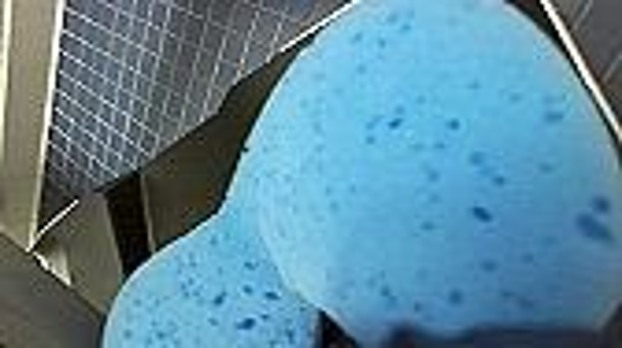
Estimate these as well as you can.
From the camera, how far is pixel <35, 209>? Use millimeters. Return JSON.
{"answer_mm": 1020}
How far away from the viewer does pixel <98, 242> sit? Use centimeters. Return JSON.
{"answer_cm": 38.3}
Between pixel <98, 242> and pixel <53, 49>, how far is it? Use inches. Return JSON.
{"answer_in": 28.9}
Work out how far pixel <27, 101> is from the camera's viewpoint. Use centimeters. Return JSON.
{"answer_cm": 85.7}
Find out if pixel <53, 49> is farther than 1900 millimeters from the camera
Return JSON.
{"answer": false}
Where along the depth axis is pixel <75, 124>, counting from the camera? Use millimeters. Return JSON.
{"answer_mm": 846}
